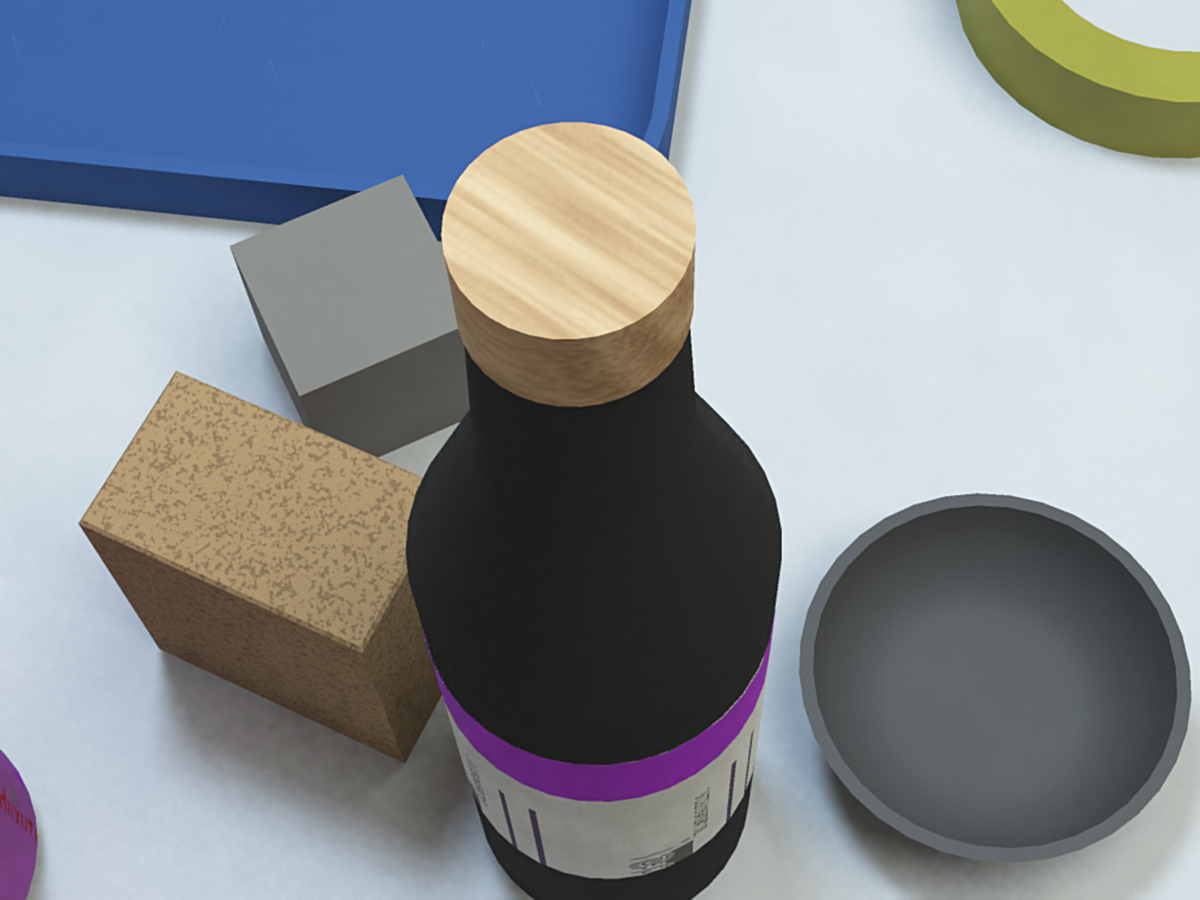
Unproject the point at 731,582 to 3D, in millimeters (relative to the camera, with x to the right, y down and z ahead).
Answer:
(20, 20, 303)

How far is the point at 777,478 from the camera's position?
0.477 meters

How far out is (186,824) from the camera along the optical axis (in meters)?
0.445

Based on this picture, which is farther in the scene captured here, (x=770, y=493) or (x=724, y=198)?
(x=724, y=198)

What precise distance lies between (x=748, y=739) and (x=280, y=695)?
0.126 m

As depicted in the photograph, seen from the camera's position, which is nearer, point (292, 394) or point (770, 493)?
point (770, 493)

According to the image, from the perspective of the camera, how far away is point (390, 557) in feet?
1.287

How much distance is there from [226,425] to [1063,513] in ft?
0.598

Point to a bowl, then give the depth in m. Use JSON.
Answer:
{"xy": [995, 677], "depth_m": 0.450}

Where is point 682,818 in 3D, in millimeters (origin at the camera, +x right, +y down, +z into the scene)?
(15, 68, 371)

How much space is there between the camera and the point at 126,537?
396mm

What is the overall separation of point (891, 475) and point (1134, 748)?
0.283 ft

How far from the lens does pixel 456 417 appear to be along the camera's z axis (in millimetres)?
484

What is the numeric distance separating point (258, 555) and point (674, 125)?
186 millimetres

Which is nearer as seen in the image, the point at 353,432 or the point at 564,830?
the point at 564,830

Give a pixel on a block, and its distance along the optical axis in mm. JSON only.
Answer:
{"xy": [360, 319], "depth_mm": 450}

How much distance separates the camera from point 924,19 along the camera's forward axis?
53.4 cm

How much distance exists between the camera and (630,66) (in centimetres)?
52.7

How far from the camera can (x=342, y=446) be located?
403mm
